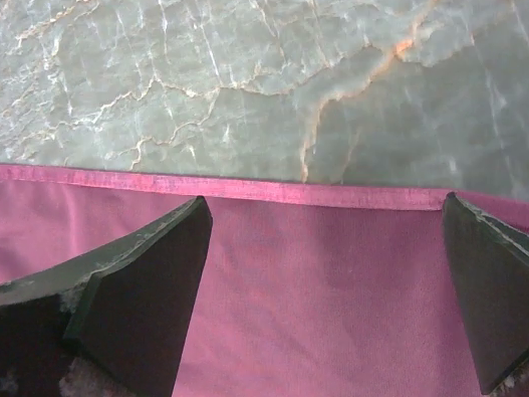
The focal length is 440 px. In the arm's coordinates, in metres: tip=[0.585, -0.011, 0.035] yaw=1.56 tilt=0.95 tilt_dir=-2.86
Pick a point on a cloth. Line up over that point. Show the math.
Cloth: pixel (324, 319)
Going straight down, the gripper lands at: (347, 200)
Gap right in the picture ≈ -0.010 m
Gap up in the picture ≈ -0.049 m
Picture right, in the arm's axes = (cos(yaw), sin(yaw)) = (cos(1.56), sin(1.56)) = (0.011, 1.000)
Picture up, in the arm's axes = (-sin(yaw), cos(yaw)) = (-1.000, 0.011)
Move = gap right * picture right + gap up * picture up = -0.010 * (0.011, 1.000) + (-0.049) * (-1.000, 0.011) = (0.049, -0.011) m
New position = tip + move = (0.585, -0.011) + (0.049, -0.011) = (0.634, -0.022) m
Distance to move = sqrt(0.049^2 + (-0.011)^2) = 0.050 m
Lined up already (within 0.02 m)? 0.050 >= 0.02, so no
